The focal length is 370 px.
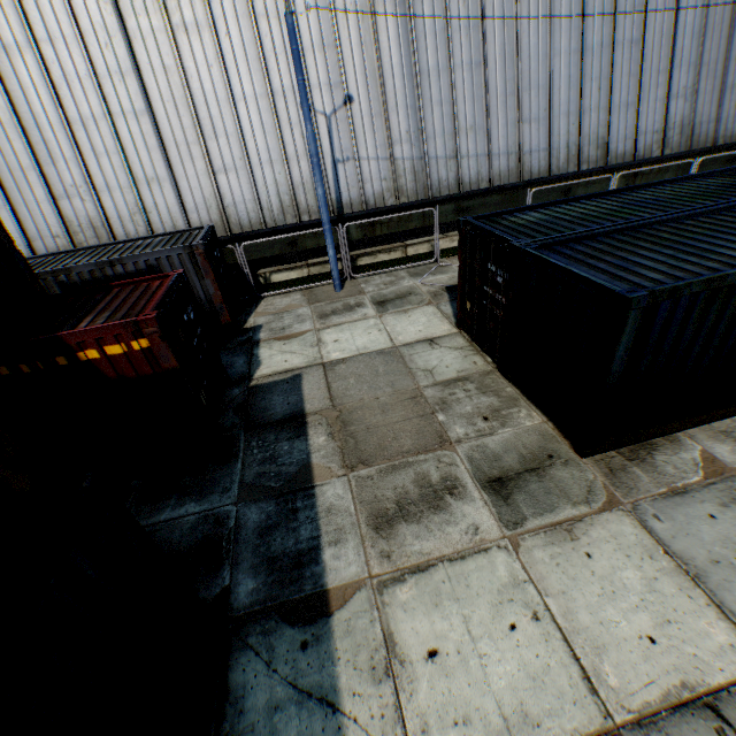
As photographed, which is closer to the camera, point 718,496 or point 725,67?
point 718,496

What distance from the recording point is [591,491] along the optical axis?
583 cm

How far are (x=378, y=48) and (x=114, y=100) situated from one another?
9853 mm

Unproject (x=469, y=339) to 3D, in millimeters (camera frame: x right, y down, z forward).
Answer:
(2761, -764, 9984)

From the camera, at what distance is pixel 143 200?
14.2 meters

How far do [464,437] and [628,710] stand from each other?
4060 millimetres

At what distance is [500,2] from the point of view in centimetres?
1427

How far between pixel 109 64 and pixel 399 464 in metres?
16.7

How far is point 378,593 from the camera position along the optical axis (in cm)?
498

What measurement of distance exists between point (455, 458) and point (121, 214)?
15464 mm

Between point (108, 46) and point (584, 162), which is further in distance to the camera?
point (584, 162)

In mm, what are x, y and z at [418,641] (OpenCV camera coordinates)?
(610, 3331, 4488)

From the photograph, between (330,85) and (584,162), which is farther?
(584,162)

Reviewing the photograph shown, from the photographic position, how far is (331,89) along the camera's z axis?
46.5 ft

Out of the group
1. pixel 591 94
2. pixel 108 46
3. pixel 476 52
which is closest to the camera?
pixel 108 46

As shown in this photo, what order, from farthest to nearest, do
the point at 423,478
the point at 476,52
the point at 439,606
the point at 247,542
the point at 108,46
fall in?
1. the point at 476,52
2. the point at 108,46
3. the point at 423,478
4. the point at 247,542
5. the point at 439,606

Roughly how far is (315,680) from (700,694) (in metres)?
4.09

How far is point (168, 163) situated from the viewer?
13.9 metres

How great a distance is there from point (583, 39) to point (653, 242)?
48.5 feet

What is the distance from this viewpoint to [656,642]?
4.19 meters

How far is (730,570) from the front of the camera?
468cm

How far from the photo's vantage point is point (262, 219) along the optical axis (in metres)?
15.1

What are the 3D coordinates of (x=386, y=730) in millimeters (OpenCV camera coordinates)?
(200, 3817, 3871)
